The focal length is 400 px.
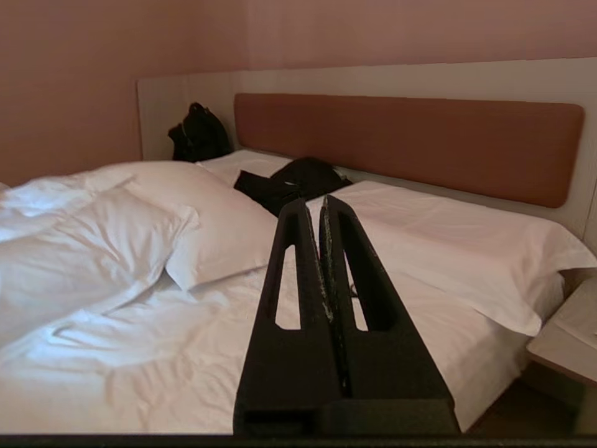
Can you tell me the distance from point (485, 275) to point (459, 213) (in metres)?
0.338

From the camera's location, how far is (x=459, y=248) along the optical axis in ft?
3.326

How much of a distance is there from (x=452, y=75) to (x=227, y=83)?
1406 mm

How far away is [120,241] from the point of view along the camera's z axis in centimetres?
108.7

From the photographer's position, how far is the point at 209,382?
782mm

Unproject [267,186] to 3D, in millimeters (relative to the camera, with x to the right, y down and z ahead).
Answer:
(-130, -152, 1639)

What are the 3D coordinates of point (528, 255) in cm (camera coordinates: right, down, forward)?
(58.0, 7.9, 101.3)

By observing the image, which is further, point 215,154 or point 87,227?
point 215,154

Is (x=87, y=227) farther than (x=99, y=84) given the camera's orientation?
No

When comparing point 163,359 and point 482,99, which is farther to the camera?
point 482,99

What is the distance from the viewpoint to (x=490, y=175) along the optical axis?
4.226ft

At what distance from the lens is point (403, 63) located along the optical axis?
158.8 centimetres

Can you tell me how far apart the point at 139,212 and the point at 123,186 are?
26.4cm

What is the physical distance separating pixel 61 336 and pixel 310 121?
1325 mm

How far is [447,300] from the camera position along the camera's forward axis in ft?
3.283

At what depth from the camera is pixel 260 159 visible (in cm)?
207.3

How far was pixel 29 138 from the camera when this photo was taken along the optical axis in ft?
7.203
